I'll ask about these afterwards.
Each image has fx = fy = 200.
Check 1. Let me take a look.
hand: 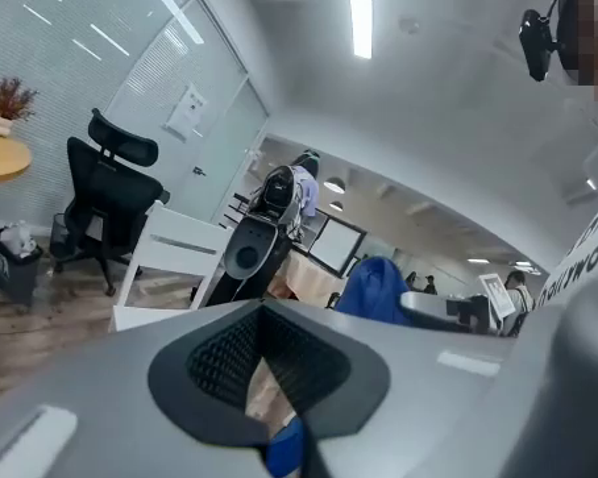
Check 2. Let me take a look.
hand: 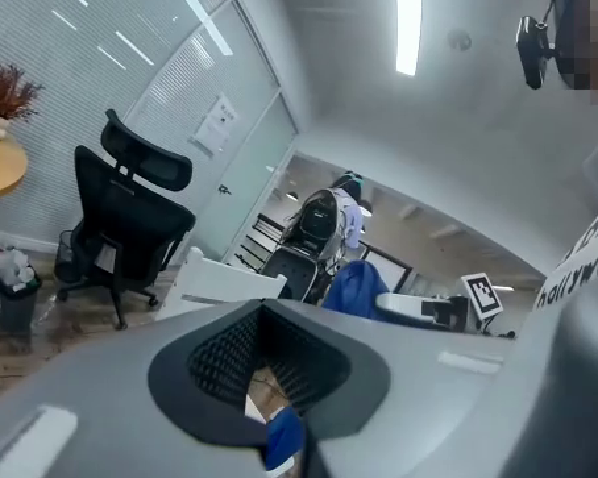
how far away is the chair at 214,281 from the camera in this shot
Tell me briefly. Around 0.48 m.
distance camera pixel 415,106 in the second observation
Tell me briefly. Roughly 2.24 m from the viewpoint.
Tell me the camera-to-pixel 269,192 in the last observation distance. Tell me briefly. The depth is 2.81 m.
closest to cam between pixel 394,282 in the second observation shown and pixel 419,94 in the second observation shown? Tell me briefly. Pixel 394,282 in the second observation shown is in front.
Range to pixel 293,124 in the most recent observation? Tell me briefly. Looks like 2.54 m.
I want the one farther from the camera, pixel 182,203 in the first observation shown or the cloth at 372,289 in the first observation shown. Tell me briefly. Farther: pixel 182,203 in the first observation shown
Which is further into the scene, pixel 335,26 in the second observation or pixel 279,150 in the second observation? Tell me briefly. It would be pixel 279,150 in the second observation.
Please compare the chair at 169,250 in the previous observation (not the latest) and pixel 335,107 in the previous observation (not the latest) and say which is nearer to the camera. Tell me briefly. The chair at 169,250 in the previous observation (not the latest), it seems.
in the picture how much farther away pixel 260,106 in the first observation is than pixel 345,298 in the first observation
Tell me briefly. It's 2.18 m deeper.
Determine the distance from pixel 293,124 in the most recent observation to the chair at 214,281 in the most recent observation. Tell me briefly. Best guess: 2.69 m.
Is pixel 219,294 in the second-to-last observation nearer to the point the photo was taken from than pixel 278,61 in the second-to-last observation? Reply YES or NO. YES
